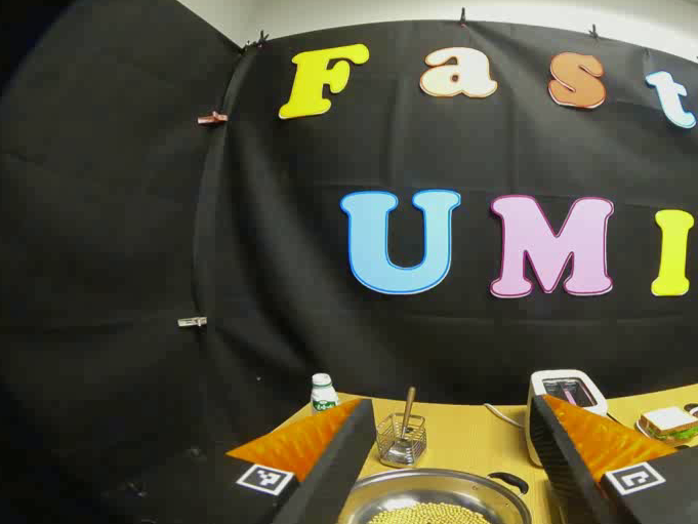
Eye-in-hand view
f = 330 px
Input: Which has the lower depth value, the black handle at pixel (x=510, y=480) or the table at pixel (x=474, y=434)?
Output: The black handle
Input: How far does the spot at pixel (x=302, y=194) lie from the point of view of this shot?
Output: 96.7 centimeters
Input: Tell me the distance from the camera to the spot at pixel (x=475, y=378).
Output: 86.7 centimeters
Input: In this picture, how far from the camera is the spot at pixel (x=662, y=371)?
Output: 64.9 centimeters
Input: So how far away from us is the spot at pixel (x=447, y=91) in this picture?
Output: 82.6 centimeters
